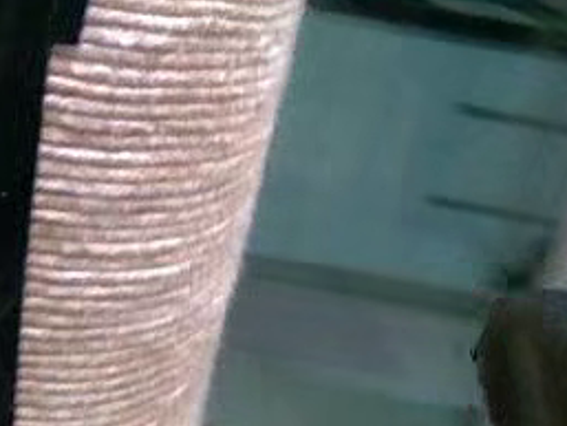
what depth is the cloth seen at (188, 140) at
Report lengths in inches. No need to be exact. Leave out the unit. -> 3
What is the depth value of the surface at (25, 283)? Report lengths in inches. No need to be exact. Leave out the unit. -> 3
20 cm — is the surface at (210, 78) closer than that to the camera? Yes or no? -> yes
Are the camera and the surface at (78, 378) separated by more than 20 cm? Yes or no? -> no
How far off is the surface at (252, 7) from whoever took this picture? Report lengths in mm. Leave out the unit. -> 82
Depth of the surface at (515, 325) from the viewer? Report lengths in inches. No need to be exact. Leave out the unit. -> 4
